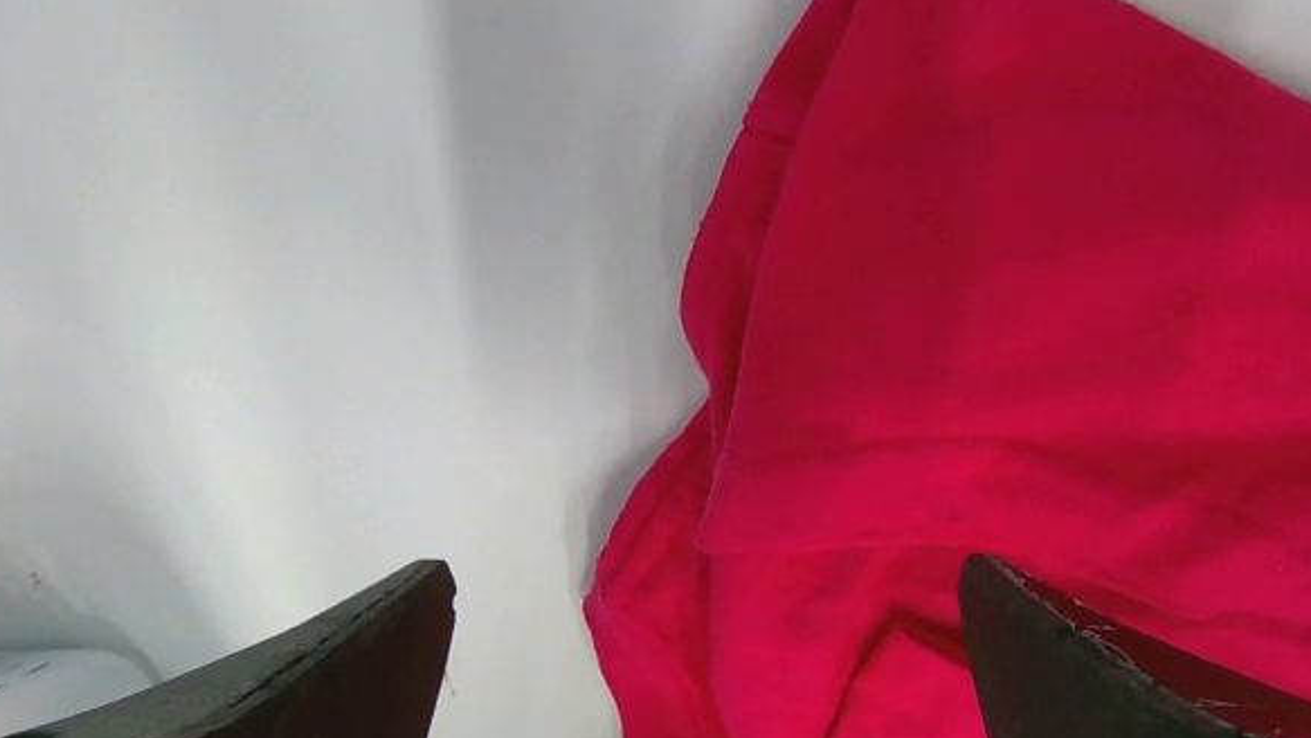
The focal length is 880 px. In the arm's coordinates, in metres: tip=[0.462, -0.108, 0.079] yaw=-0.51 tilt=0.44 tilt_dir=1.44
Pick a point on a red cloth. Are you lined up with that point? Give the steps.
Red cloth: at (1058, 295)
Spot straight below the gripper: (729, 494)
Error right in the picture ≈ 0.059 m
Error up in the picture ≈ 0.039 m
Picture right, in the arm's axes = (cos(yaw), sin(yaw)) = (cos(-0.51), sin(-0.51)) = (0.873, -0.488)
Picture up, in the arm's axes = (-sin(yaw), cos(yaw)) = (0.488, 0.873)
Move = error right × picture right + error up × picture up = 0.059 × (0.873, -0.488) + 0.039 × (0.488, 0.873) = (0.071, 0.005) m
Target = tip + move = (0.462, -0.108) + (0.071, 0.005) = (0.533, -0.103) m
Distance to move = √(0.071² + 0.005²) = 0.071 m
Lined up (within 0.02 m)? 0.071 ≥ 0.02, so no
